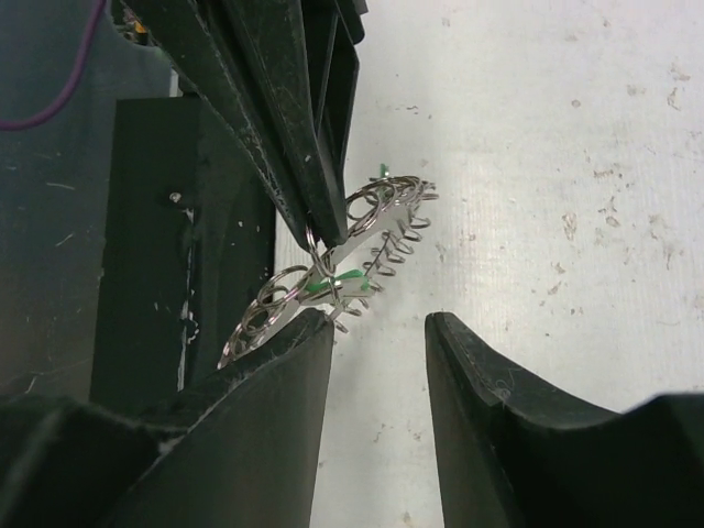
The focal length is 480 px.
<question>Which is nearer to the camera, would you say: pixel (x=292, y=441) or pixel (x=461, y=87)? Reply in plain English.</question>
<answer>Comparing how far pixel (x=292, y=441) and pixel (x=461, y=87) are from the camera, the nearer is pixel (x=292, y=441).</answer>
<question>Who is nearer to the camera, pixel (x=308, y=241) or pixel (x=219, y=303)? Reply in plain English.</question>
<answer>Of pixel (x=308, y=241) and pixel (x=219, y=303), the one in front from the camera's view is pixel (x=308, y=241).</answer>
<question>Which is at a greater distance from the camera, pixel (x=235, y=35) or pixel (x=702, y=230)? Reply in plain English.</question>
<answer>Looking at pixel (x=235, y=35) and pixel (x=702, y=230), the one further back is pixel (x=702, y=230).</answer>
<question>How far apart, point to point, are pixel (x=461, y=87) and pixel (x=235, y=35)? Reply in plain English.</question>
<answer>From pixel (x=461, y=87) to pixel (x=235, y=35) it is 28.6 centimeters.</answer>
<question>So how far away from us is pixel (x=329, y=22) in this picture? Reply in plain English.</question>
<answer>The estimated depth of pixel (x=329, y=22) from the camera is 15.9 centimeters.</answer>
